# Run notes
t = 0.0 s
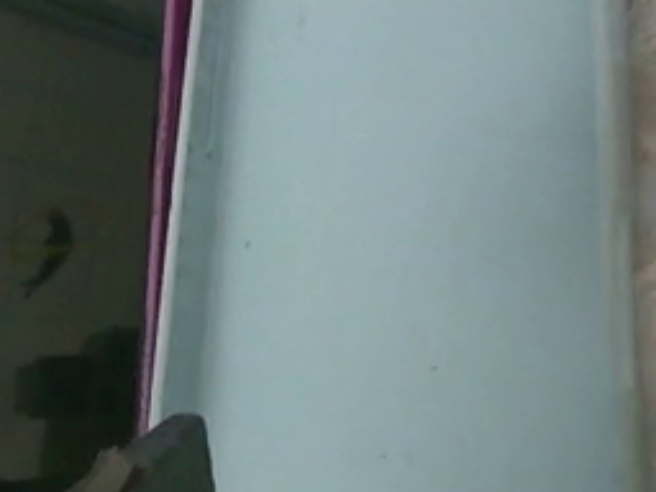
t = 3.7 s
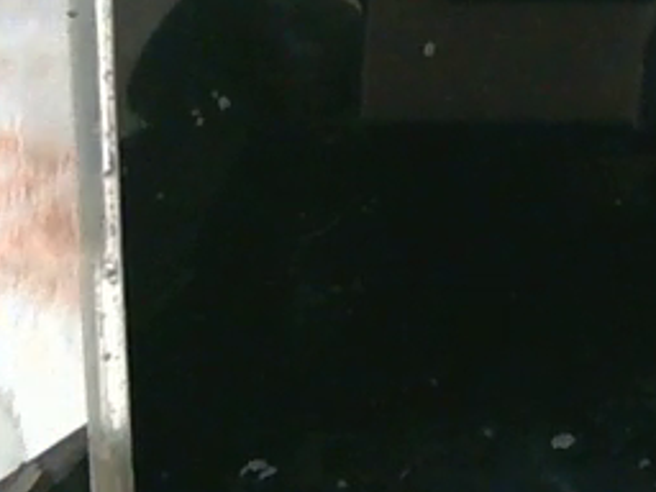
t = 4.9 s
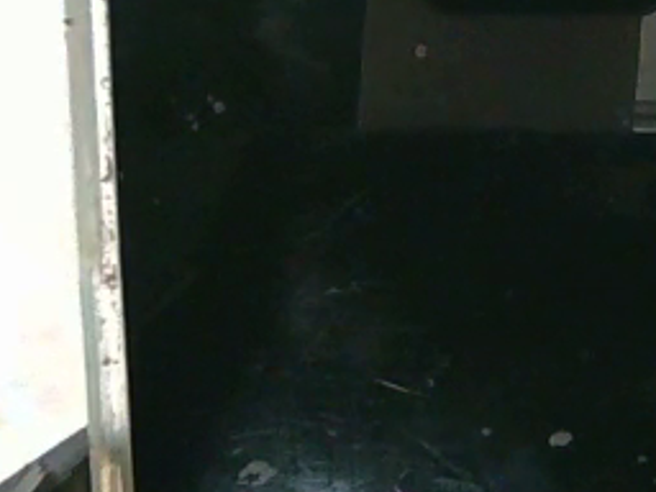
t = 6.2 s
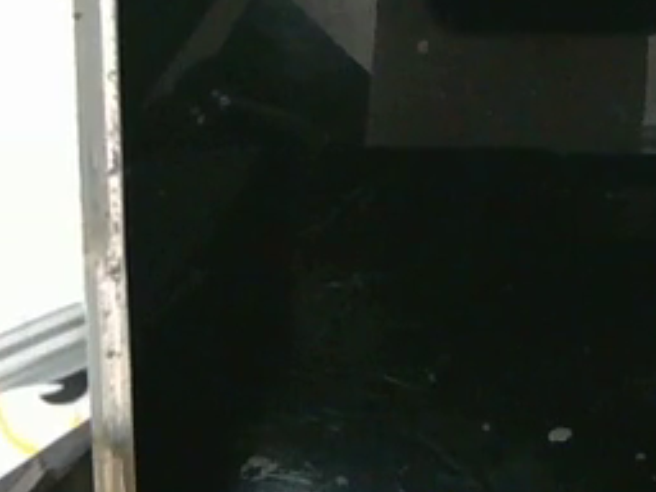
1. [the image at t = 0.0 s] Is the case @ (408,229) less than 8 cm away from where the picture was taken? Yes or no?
No.
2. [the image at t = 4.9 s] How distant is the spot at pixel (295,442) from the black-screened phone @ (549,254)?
2.7 cm.
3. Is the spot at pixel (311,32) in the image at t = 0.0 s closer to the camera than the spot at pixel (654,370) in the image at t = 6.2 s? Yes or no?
No.
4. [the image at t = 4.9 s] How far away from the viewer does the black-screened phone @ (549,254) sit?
8.0 cm.
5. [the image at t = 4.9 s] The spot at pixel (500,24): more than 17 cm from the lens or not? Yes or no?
No.
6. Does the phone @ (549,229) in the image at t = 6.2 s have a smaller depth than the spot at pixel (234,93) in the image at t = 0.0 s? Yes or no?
Yes.
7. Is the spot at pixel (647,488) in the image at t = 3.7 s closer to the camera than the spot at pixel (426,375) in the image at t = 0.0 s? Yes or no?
Yes.
